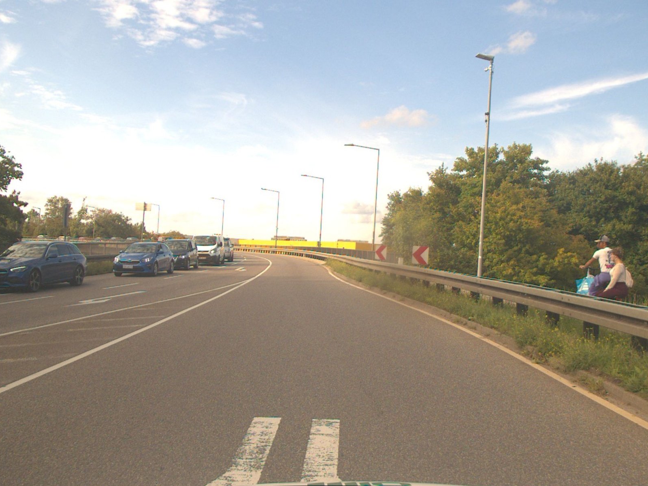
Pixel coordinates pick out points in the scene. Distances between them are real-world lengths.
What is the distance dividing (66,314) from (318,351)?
6.76 meters

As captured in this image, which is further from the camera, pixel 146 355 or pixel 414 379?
pixel 146 355

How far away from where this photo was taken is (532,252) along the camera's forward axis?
115ft

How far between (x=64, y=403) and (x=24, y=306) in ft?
33.2

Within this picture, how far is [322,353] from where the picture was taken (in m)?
9.01

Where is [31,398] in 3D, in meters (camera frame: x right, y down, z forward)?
(-2.80, 1.42, 6.28)

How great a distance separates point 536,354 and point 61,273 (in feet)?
53.5

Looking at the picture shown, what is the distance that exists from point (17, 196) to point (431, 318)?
26.4 metres

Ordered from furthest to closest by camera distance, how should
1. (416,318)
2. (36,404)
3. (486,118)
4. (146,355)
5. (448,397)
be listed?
1. (486,118)
2. (416,318)
3. (146,355)
4. (448,397)
5. (36,404)

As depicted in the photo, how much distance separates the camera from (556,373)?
8043mm

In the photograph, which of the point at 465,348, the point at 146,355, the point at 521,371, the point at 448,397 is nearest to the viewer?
the point at 448,397

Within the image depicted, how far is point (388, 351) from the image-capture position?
9.26 meters

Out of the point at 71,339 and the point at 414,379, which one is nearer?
the point at 414,379

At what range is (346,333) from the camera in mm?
11009

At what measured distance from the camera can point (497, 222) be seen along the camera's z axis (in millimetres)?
34535

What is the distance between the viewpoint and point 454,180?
46602 millimetres

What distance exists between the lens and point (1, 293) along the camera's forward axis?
1889 centimetres

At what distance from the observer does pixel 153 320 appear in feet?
40.8

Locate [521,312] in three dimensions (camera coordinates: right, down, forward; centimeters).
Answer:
(352, 119, 1166)

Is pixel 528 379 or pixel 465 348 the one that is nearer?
pixel 528 379

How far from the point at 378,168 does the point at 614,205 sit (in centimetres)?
1674

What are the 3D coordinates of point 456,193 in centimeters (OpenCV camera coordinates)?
(954, -340, 4696)

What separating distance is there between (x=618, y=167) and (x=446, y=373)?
41.0 meters
